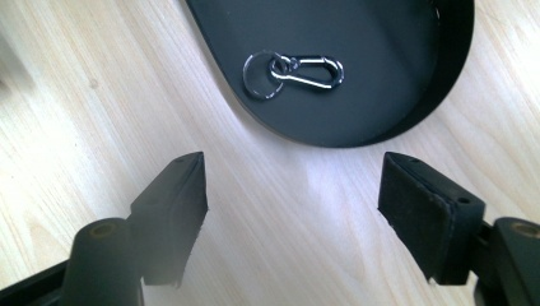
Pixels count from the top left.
[request] What's the range from the camera to the carabiner @ (308, 69), in centimetres? Digits only.
[reply] 18.7
[request] Report the point-to-point distance between the carabiner @ (308, 69) and the spot at (49, 219). (in centimetres) Digits only.
[reply] 19.8
[request] Tell me how far into the scene the spot at (49, 219) sits, measured from the camera. (in centimetres) Digits only.
[reply] 18.0
[request] Guess how far the spot at (96, 185) is from the lens. (in centimetres) Digits only.
[reply] 18.2
[request] Estimate the real-world distance between the spot at (45, 24) and the spot at (66, 222). (in centimetres) Digits only.
[reply] 13.1
[request] I'd like the distance from the camera to the spot at (117, 74). (in centimetres) Digits only.
[reply] 18.2
